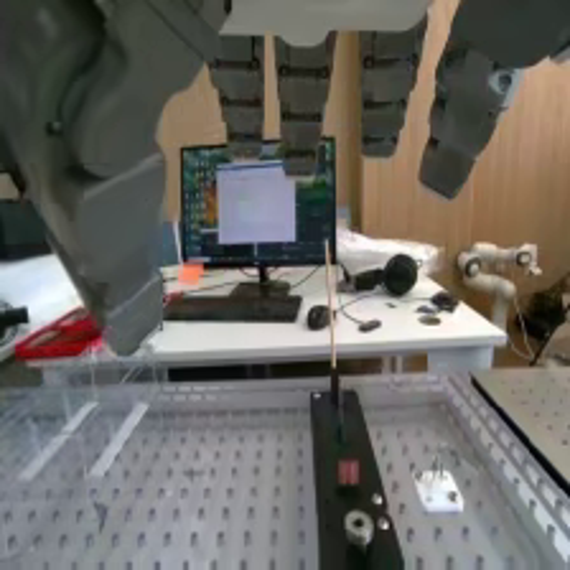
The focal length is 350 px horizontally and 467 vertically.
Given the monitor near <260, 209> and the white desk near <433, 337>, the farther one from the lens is the monitor.
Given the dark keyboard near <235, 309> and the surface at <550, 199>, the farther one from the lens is the surface at <550, 199>.
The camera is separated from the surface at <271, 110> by 284.5 centimeters.
